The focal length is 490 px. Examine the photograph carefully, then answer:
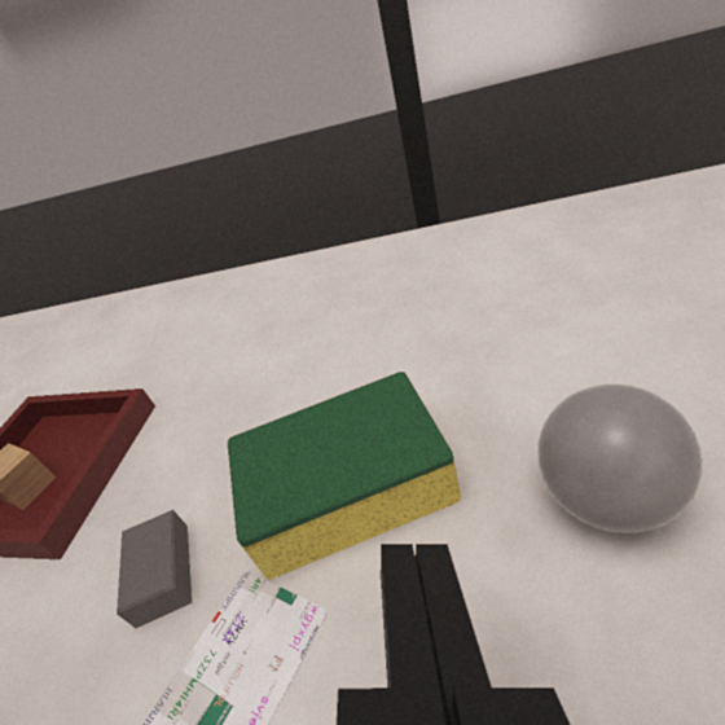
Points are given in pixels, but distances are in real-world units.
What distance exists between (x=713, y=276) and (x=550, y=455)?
237 millimetres

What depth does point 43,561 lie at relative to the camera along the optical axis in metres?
0.30

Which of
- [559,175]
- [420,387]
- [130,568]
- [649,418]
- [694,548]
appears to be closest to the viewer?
[649,418]

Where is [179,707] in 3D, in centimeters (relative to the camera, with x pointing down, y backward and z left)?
(15.5, -22.2, 8.2)

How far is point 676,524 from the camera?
230 mm

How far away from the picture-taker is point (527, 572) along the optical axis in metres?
0.23

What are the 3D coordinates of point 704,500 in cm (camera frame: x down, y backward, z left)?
(6.6, -23.6, -16.3)

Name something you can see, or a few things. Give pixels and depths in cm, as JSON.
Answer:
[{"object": "tray", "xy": [62, 451], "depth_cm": 37.4}, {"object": "ball", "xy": [619, 458], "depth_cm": 19.7}, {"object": "card", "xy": [242, 658], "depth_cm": 23.1}, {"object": "sponge", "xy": [338, 474], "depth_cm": 24.8}, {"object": "block", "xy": [154, 570], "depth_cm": 25.5}]

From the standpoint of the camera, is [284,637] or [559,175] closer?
[284,637]

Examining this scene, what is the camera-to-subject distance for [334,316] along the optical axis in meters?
0.43

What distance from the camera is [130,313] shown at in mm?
524

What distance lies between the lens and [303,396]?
360 mm

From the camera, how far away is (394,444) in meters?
0.25

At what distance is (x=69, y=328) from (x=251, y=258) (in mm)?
2245

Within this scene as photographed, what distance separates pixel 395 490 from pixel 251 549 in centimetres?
7.5

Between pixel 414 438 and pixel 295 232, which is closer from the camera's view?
pixel 414 438

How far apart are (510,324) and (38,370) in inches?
17.37

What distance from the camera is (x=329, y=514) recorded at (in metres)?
0.24
